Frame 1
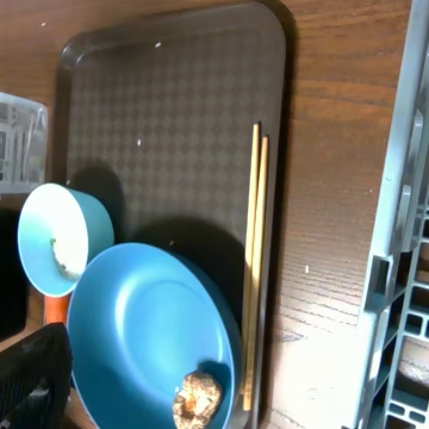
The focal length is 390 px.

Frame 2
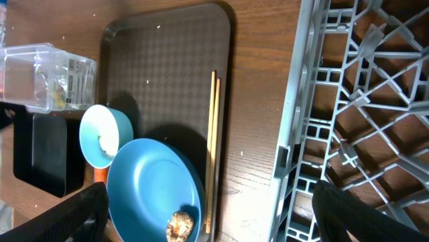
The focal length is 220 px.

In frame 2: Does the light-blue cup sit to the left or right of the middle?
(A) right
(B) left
(B)

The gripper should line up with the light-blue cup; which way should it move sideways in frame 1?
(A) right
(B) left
(B)

